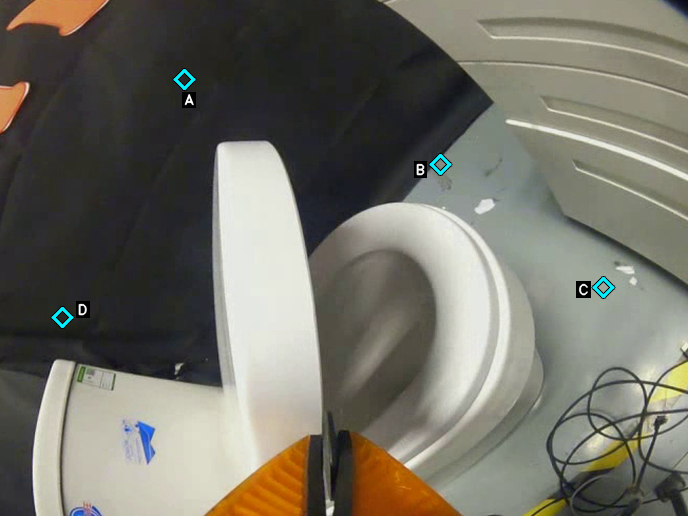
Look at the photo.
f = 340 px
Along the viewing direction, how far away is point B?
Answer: 110.9 centimetres
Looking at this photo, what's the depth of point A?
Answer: 68.3 centimetres
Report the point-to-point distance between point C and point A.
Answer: 112.5 centimetres
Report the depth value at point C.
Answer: 56.1 centimetres
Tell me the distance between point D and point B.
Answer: 143.4 centimetres
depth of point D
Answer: 83.6 centimetres
